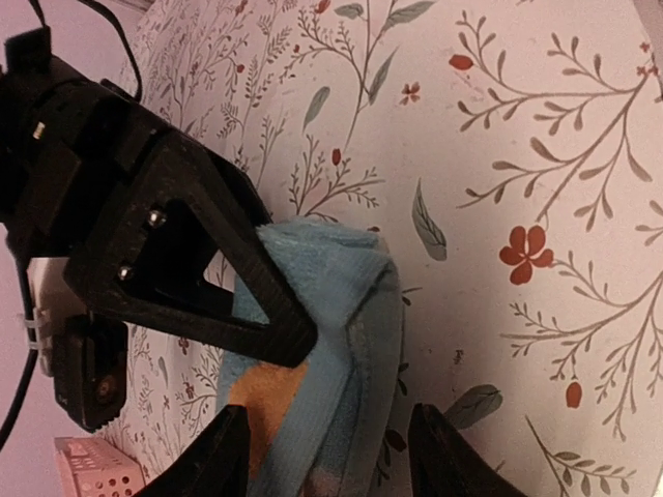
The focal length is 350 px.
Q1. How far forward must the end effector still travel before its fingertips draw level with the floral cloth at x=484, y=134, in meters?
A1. 0.059m

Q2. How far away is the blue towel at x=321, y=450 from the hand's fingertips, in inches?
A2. 0.4in

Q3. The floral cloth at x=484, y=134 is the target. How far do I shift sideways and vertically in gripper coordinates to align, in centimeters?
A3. 5.6cm right, then 7.3cm up

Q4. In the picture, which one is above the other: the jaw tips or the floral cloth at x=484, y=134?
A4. the floral cloth at x=484, y=134

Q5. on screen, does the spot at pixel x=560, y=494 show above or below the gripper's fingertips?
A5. below

